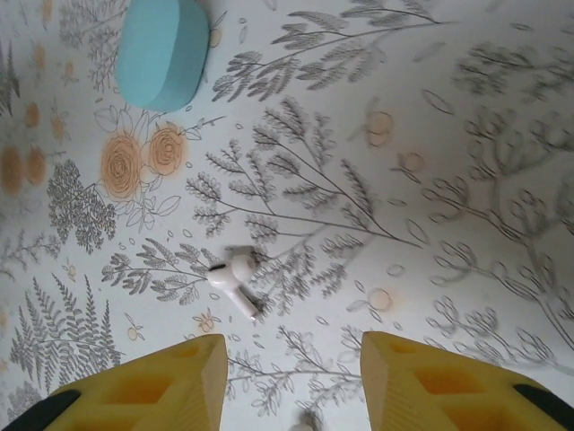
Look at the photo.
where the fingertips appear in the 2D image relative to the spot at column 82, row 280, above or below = Below.
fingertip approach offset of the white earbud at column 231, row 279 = 7 centimeters.
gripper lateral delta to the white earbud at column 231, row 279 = 3 centimeters to the left.
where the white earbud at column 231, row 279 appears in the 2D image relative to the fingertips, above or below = Above.
